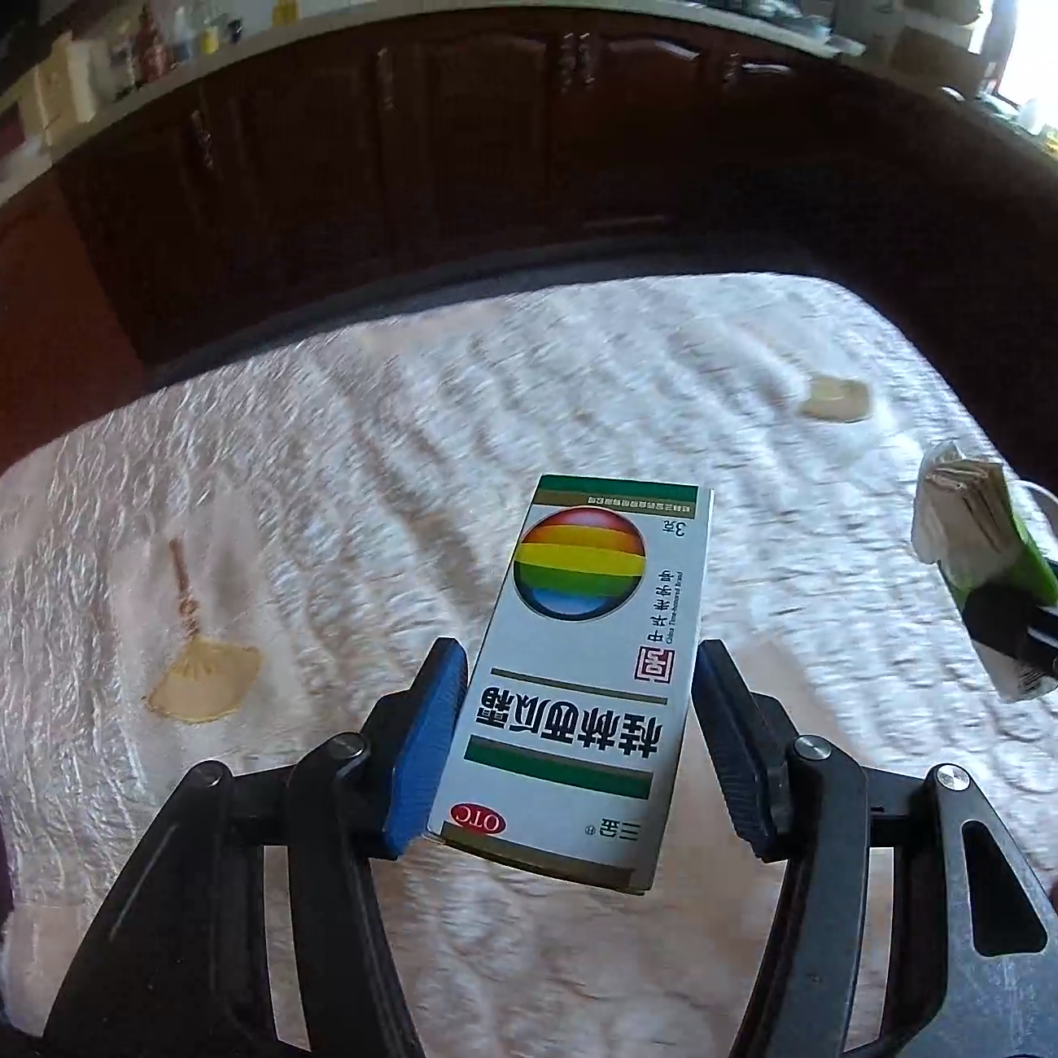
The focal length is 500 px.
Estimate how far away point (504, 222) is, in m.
1.078
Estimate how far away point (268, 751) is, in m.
0.162
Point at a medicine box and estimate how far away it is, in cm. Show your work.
Location: (585, 675)
Endpoints: (479, 649), (691, 696)
Size in the image = √((691 − 479)² + (696 − 649)²) = 217 px
Actual size ≈ 4.9 cm
Distance from the camera = focal length × actual size / size in the image = 500 × 4.9 / 217 = 11.3 cm
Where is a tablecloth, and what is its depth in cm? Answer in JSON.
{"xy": [341, 455], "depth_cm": 23.7}
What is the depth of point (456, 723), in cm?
10.3
